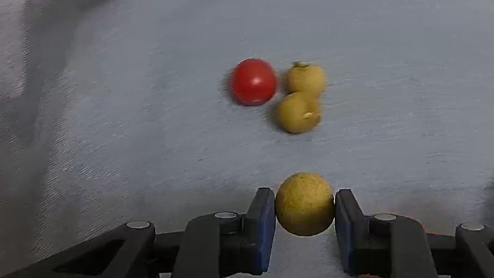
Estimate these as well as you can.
the tomato at (252, 82) span across (meters) = 0.034
the tomato at (252, 82)/the yellow-green fruit at (304, 204) farther from lens = tomato
point-to-point distance the tomato at (252, 82)–the yellow-green fruit at (304, 204) (meters) = 0.135
